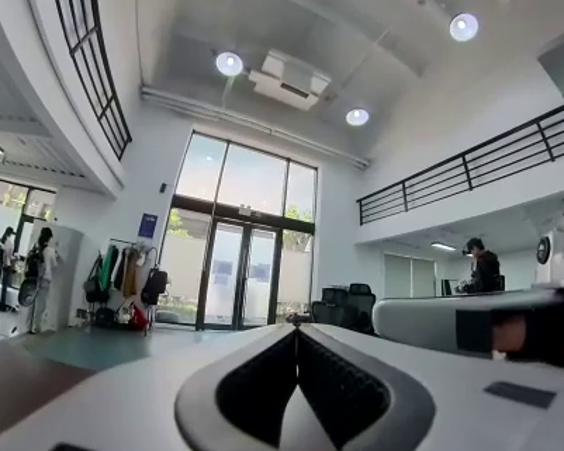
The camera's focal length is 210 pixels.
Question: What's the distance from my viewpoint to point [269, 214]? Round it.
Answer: 534 cm

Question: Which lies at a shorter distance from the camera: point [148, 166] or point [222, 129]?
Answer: point [148, 166]

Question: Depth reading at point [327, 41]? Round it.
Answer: 380 cm

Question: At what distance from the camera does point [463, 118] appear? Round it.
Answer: 326 cm

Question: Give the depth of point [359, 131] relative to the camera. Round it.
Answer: 632 cm

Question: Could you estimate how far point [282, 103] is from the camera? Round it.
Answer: 551 cm

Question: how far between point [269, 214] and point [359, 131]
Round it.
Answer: 412 cm

